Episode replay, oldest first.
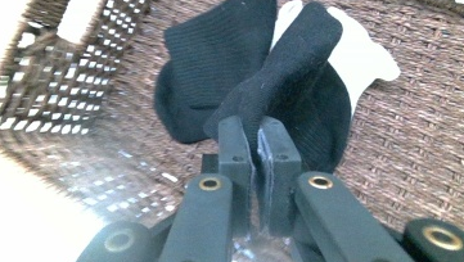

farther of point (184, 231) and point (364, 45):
point (364, 45)
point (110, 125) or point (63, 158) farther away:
point (110, 125)
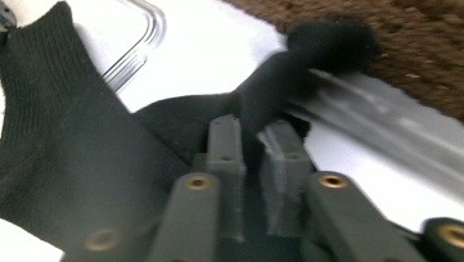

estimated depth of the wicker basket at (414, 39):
4.5 inches
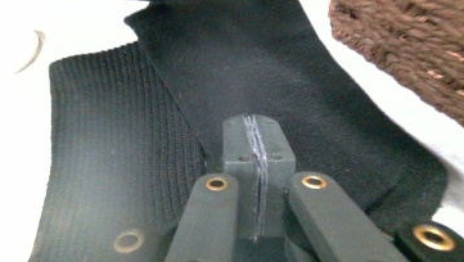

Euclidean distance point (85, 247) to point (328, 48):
5.1 inches
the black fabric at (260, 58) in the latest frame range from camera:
4.9 inches
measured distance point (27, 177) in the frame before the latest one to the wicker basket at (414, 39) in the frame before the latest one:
7.3 inches
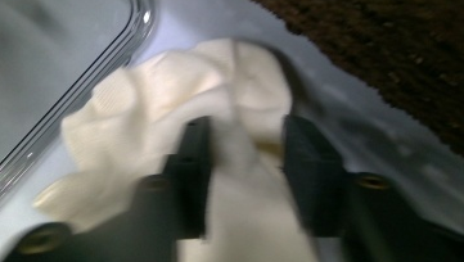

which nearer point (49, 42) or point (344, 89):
point (344, 89)
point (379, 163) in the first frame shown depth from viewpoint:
9.3 inches
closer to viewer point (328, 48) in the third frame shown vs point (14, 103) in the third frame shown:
point (328, 48) in the third frame shown
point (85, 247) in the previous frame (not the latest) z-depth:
3.8 inches
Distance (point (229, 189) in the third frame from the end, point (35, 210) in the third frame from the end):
3.9 inches
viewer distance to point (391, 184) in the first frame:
9.2 inches
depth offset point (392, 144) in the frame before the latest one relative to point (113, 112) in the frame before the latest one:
-1.0 inches
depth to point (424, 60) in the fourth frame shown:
3.5 inches
